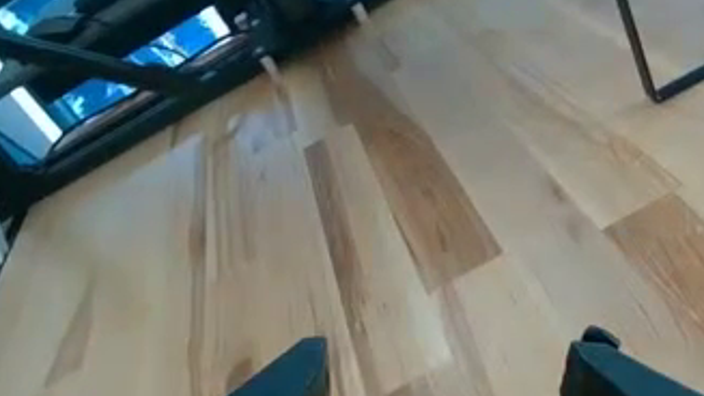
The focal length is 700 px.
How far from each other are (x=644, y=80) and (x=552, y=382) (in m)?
0.202

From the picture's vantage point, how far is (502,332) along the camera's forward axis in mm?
305

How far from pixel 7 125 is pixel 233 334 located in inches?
20.72

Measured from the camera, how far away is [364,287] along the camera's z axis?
0.377 meters

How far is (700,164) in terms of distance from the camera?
0.329 meters

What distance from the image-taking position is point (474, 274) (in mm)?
343

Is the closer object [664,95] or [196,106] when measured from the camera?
[664,95]

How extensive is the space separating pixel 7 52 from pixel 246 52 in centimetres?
23.0

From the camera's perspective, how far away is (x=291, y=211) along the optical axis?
481mm

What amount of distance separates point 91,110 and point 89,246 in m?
0.389

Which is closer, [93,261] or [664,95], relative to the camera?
[664,95]

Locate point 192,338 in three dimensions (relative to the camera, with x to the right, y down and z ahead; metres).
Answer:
(-0.094, 0.084, 0.417)

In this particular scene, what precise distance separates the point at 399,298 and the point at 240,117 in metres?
0.371

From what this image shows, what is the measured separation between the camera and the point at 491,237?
359 mm

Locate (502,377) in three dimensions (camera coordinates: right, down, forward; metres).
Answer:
(0.063, 0.075, 0.285)

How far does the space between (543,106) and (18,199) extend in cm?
58.8

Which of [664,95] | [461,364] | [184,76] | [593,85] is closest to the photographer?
[461,364]

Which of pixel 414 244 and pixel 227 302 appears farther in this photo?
pixel 227 302

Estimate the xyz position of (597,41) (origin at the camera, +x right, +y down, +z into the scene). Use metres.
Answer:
(0.164, -0.104, 0.466)

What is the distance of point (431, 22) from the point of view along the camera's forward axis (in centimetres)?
63.6

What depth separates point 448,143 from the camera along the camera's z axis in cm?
45.5

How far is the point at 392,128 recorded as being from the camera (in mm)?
510

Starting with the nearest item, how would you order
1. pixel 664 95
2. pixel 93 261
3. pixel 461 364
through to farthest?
1. pixel 461 364
2. pixel 664 95
3. pixel 93 261
